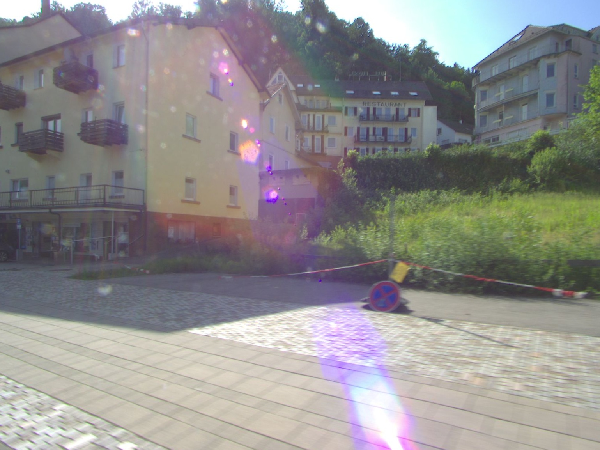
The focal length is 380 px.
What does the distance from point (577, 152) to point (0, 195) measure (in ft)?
134

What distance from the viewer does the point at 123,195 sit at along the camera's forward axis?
62.9 feet

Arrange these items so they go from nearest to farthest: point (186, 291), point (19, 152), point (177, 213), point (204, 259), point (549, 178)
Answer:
point (186, 291) < point (204, 259) < point (177, 213) < point (19, 152) < point (549, 178)

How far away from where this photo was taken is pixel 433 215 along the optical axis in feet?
83.5

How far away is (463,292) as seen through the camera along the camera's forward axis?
976cm

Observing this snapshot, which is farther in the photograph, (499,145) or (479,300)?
(499,145)

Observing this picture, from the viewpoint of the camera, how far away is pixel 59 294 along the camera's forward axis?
8.99 metres

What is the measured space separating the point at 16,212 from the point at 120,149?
31.4 ft

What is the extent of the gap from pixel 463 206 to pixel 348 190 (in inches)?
360

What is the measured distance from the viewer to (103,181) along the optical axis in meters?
22.1

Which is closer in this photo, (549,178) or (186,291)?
(186,291)

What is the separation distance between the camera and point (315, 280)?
1254 centimetres

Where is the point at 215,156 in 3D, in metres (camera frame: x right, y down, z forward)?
(-5.64, -4.38, 25.42)

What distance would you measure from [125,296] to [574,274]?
36.3ft

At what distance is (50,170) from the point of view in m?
24.3

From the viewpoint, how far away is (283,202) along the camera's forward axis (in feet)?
131

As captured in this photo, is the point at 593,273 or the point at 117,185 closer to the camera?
the point at 593,273

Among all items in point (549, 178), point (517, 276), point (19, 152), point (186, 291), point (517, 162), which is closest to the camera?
point (186, 291)

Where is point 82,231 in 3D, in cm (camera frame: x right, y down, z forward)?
(-1554, 48, 2724)

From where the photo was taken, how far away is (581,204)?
24.8 metres

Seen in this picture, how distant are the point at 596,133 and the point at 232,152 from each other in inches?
1261

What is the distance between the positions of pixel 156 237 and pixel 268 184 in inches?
644

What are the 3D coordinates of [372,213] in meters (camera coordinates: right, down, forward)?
(5.93, -0.90, 31.25)
